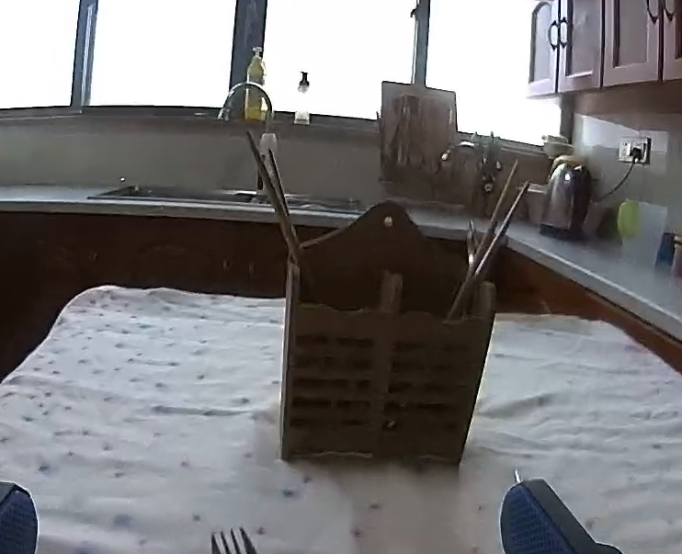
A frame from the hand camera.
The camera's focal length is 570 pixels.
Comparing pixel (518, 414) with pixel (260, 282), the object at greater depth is pixel (260, 282).
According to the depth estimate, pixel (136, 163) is one hundred ninety-six centimetres from the camera.
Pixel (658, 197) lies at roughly one hundred sixty centimetres from the camera.
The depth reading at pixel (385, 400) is forty centimetres.
